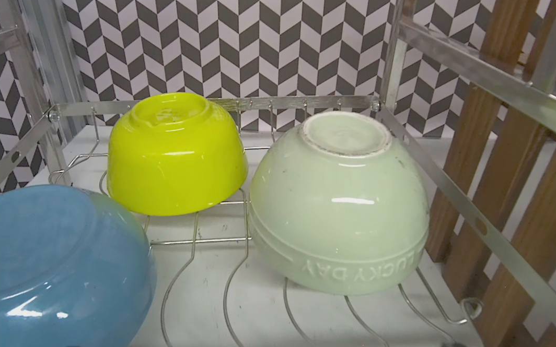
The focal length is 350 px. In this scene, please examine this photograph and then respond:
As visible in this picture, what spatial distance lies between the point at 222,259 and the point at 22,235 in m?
0.142

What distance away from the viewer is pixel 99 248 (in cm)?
16.8

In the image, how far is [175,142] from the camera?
9.79 inches

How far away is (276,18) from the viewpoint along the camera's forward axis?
1.350 feet

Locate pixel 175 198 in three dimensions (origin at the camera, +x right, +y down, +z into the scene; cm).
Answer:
(-7.6, 1.8, 25.5)

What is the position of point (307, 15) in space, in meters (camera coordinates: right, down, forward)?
(0.034, -0.175, 0.412)

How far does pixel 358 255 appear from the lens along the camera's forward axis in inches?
7.85

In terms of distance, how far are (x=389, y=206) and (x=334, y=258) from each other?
0.129 feet

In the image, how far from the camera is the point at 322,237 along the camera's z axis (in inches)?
7.89

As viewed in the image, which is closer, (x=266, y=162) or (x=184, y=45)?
(x=266, y=162)

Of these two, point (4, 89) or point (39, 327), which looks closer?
point (39, 327)

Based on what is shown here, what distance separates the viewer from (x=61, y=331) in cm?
14.4

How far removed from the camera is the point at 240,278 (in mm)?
263

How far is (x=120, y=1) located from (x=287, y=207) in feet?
1.121

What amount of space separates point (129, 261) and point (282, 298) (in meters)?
0.116

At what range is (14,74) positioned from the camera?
1.182 feet

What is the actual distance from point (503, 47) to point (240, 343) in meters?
0.226

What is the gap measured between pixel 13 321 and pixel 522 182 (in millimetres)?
263

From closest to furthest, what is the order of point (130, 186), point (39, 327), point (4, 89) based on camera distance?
point (39, 327) → point (130, 186) → point (4, 89)

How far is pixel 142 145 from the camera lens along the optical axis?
0.833 ft

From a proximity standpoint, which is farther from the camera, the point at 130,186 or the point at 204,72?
the point at 204,72

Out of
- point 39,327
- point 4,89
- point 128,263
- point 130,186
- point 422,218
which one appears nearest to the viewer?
point 39,327

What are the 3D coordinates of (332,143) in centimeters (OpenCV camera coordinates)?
(3.1, -1.7, 21.4)
